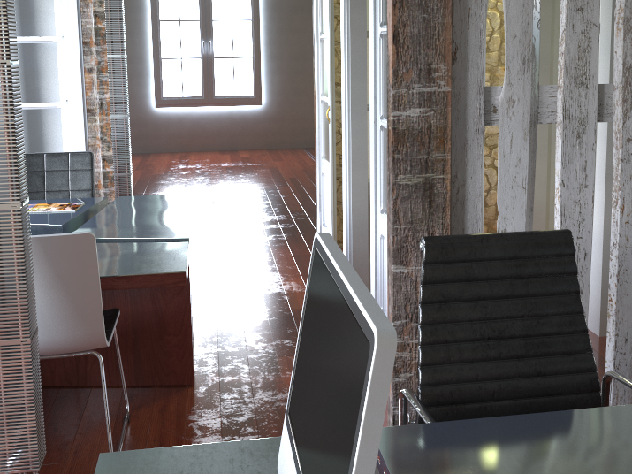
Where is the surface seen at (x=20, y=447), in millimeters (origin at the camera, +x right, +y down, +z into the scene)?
(-862, 609, 2380)

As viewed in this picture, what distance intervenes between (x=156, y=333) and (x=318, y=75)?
2642 mm

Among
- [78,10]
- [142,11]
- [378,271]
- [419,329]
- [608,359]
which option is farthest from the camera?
[142,11]

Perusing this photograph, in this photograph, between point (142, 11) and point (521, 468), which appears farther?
point (142, 11)

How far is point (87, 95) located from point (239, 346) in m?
2.15

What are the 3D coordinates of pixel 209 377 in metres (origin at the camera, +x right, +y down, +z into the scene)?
(-0.50, 0.65, 3.76)

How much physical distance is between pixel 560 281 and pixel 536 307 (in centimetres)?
10

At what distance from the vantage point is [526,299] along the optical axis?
2088 mm

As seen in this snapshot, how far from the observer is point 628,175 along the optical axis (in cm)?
243

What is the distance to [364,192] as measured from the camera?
4.63 metres

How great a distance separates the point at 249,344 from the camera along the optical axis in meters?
4.15

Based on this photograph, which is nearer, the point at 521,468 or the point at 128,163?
the point at 521,468

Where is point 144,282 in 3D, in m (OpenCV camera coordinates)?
(-0.67, 0.17, 3.09)

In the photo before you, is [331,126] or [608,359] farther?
[331,126]

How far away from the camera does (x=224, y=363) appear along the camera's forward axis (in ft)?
12.9

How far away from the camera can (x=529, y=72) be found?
2307mm

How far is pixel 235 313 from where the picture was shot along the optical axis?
4.62 m

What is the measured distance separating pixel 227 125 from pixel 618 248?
981cm

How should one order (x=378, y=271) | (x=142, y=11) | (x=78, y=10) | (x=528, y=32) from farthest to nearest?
(x=142, y=11) > (x=78, y=10) > (x=378, y=271) > (x=528, y=32)

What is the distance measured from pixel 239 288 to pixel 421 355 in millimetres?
3148

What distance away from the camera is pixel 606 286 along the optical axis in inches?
161

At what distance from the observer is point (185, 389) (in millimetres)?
3632

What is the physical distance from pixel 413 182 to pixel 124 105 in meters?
3.38
